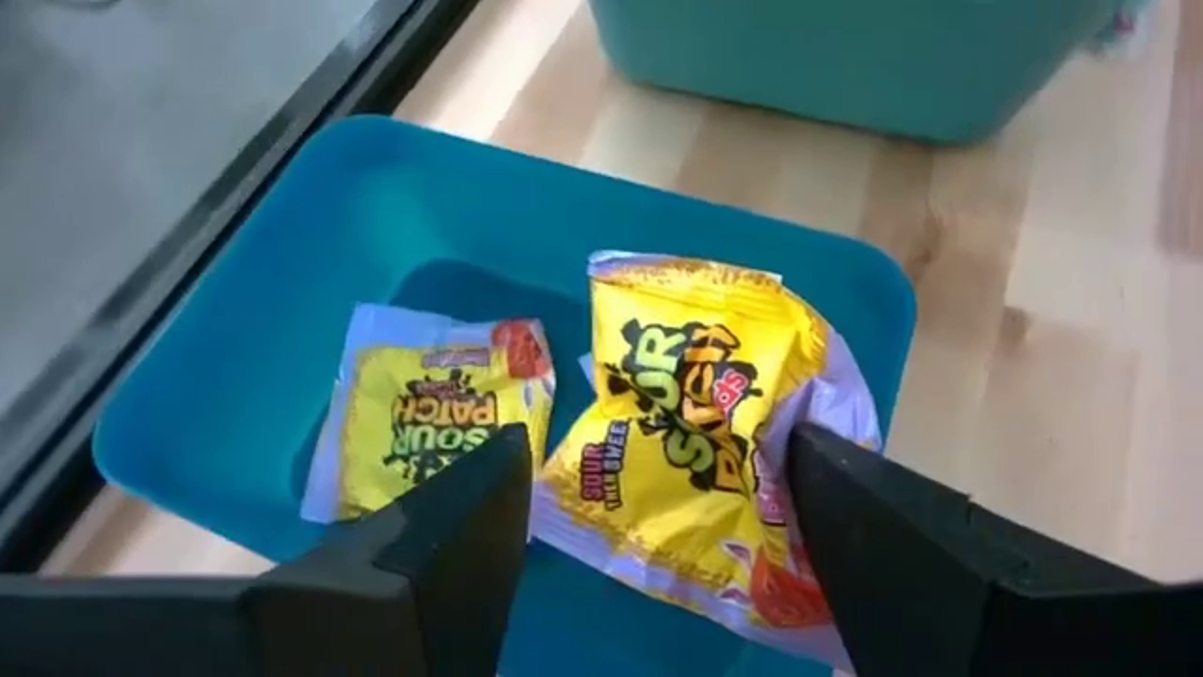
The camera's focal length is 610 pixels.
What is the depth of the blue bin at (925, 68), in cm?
22.6
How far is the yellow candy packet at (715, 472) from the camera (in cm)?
12.0
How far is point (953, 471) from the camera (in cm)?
19.3
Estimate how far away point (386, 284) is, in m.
0.233
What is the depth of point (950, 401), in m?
0.203
